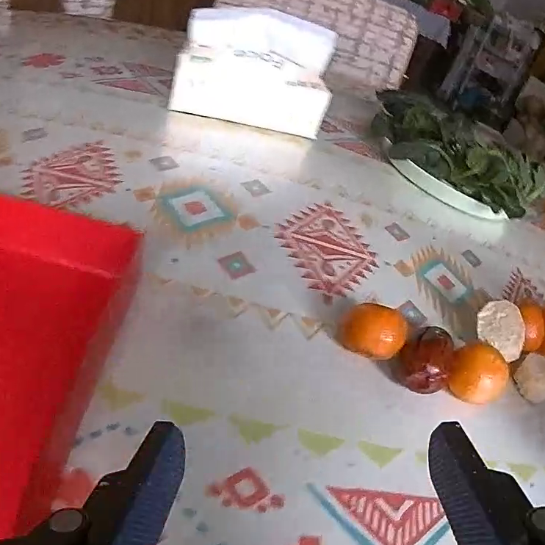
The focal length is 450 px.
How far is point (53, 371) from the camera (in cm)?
17.1
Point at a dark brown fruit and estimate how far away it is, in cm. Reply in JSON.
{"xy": [425, 360], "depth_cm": 21.9}
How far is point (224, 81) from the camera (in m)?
0.346
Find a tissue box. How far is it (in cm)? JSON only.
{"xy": [258, 88], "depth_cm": 35.6}
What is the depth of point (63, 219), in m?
0.191
